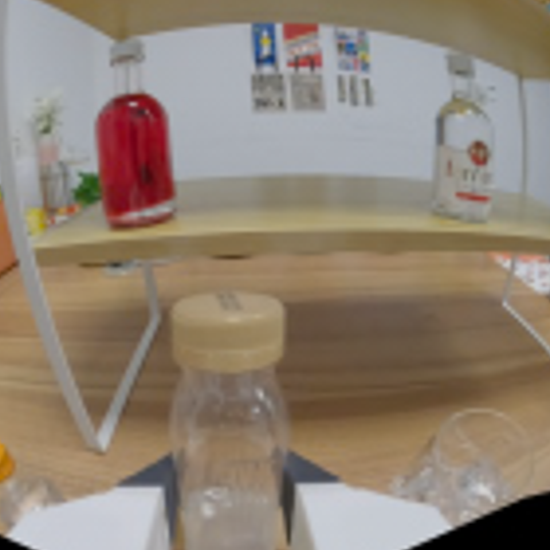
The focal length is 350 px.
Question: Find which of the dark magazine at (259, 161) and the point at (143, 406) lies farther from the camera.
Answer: dark magazine not found

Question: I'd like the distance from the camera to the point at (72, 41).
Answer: 50.1 inches

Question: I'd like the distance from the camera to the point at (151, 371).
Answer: 11.7 inches

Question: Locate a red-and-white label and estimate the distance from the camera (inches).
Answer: (465, 151), 6.1 inches

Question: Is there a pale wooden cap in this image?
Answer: yes

